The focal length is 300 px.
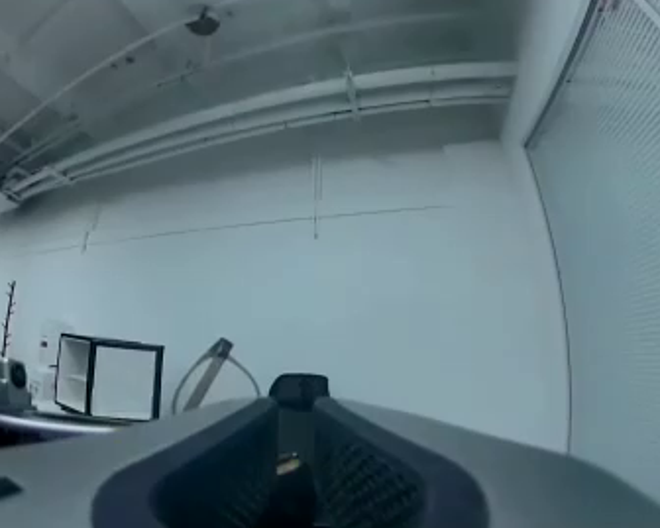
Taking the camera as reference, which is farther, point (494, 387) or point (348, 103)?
point (348, 103)

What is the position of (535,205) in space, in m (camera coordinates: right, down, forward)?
(1.189, -0.326, 1.538)

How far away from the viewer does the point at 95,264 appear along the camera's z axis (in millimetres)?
2375

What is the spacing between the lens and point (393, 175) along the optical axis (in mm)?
2035

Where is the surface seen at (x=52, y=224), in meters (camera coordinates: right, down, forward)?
(-3.465, -0.469, 2.758)

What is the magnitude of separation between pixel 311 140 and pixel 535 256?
1.790 meters

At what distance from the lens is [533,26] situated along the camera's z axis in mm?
1130

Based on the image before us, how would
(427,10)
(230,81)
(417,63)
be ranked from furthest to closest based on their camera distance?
(230,81)
(417,63)
(427,10)

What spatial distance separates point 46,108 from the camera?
2.213m

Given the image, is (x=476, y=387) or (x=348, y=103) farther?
(x=348, y=103)

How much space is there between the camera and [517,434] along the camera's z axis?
1.383 m

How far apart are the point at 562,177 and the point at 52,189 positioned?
17.627ft

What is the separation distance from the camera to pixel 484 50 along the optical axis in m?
1.799

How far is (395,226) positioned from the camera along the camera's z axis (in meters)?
1.919

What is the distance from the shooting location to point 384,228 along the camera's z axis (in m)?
1.931

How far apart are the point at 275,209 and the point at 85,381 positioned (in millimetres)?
1712

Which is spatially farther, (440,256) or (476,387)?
(440,256)

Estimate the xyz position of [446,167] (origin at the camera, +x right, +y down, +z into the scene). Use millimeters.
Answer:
(826, -663, 1968)

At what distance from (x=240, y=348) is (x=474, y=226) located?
5.593 feet

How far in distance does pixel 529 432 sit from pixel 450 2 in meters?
2.951

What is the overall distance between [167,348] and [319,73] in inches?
101.37

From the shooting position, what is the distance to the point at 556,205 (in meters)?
1.343

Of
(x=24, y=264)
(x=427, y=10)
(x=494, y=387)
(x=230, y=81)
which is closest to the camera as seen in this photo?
(x=494, y=387)
